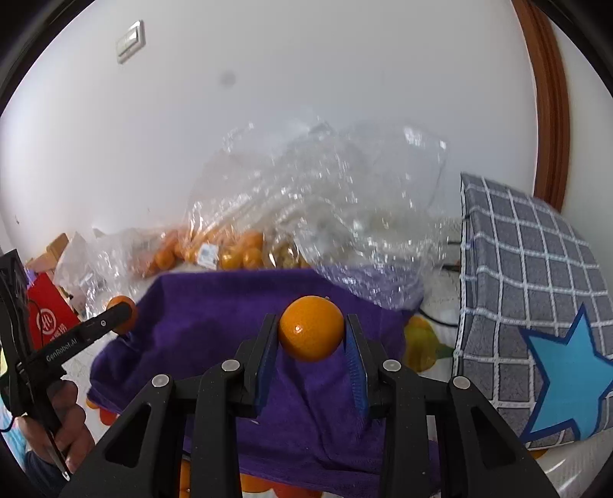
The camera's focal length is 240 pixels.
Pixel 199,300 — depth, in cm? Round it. 30 cm
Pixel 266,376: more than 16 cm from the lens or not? nope
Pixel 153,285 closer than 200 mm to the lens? nope
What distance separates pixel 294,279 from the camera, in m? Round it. 0.27 m
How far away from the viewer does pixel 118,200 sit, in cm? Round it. 46 cm
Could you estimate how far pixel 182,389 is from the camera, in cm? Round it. 6 cm
